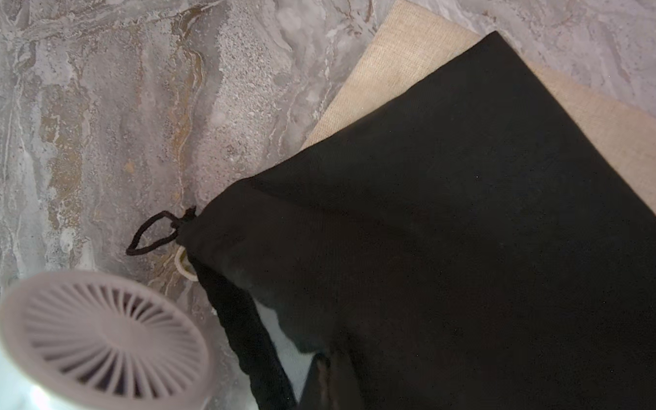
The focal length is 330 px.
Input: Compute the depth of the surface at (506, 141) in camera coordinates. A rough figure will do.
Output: 20 centimeters
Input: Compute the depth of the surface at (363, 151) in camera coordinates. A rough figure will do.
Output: 21 centimeters
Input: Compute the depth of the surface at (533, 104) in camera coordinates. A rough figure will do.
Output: 21 centimeters
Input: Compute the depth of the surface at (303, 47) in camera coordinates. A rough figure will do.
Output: 25 centimeters
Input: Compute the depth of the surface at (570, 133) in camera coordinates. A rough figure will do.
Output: 20 centimeters
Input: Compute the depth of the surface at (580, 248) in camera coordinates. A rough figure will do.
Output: 19 centimeters
